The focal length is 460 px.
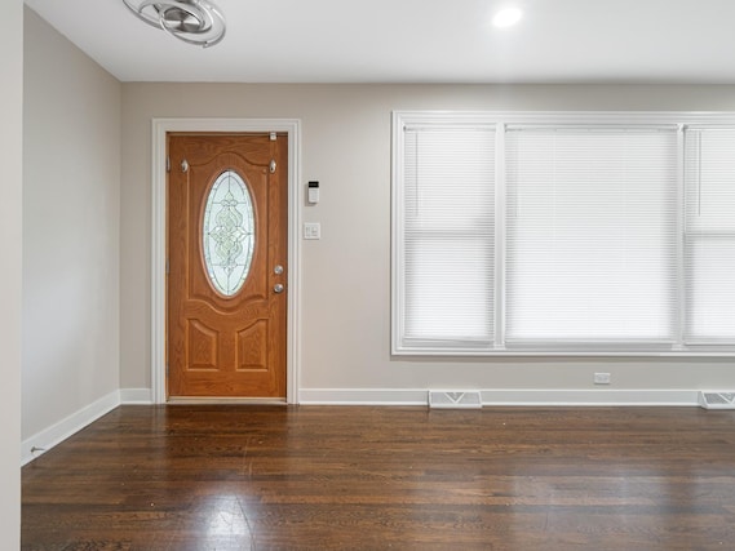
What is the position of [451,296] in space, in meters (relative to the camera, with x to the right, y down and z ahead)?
(0.64, 0.16, 3.54)

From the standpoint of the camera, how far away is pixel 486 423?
10.2ft

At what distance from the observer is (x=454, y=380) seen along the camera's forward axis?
3.56 m

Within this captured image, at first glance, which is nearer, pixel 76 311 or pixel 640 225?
pixel 76 311

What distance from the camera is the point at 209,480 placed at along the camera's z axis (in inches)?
88.9

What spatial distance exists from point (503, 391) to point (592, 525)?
166cm

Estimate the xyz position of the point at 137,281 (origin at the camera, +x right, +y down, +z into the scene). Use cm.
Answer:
(-176, 5, 347)

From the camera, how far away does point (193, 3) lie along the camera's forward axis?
7.59 ft

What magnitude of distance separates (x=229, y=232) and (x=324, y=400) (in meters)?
1.49

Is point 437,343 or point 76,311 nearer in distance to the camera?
point 76,311

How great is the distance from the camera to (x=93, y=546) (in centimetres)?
173

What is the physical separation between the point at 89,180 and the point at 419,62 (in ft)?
7.80

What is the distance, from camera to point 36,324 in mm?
2568

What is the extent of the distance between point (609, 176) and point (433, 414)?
2239 millimetres

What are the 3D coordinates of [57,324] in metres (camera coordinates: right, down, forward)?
(-1.88, 0.30, 2.76)

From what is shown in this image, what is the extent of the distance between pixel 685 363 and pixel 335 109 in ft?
10.9

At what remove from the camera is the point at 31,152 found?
2500mm

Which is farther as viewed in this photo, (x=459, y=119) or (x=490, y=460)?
(x=459, y=119)

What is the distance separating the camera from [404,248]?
3528 millimetres

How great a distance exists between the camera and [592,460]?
2538mm

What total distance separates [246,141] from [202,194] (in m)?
0.53
